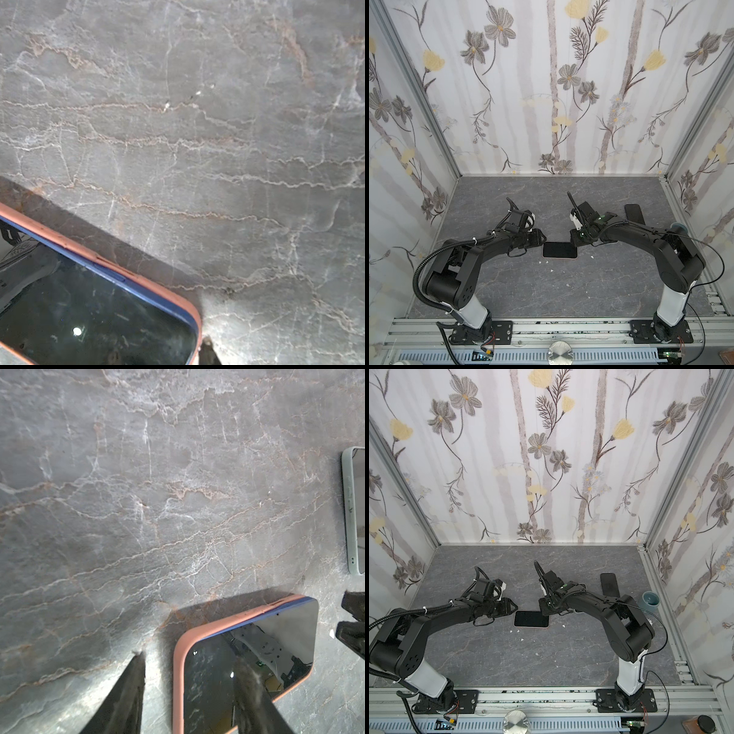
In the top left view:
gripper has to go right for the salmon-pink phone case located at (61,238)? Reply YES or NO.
NO
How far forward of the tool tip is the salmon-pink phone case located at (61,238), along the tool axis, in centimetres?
5 centimetres
